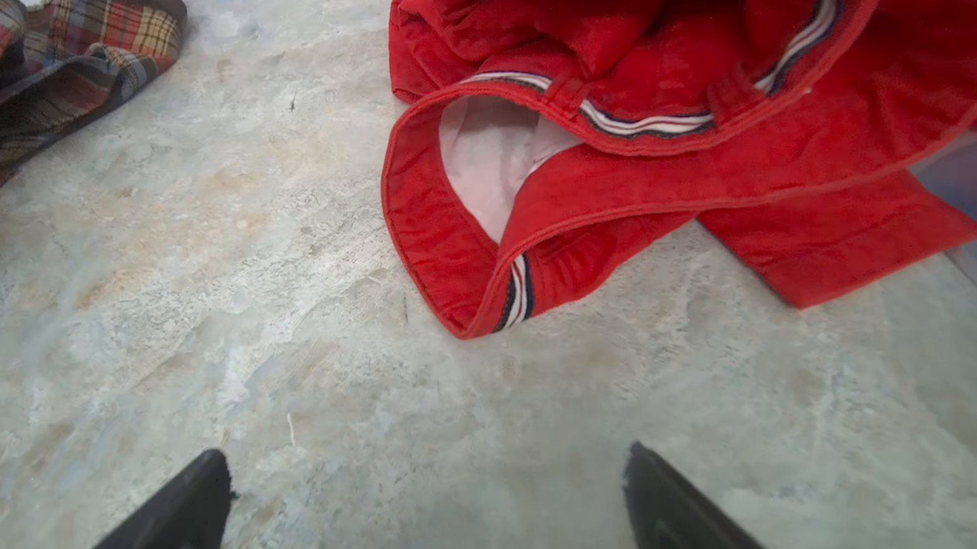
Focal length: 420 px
The cloth at pixel (702, 171) within 0.071m of the fingers' ends? Reply YES or NO.

NO.

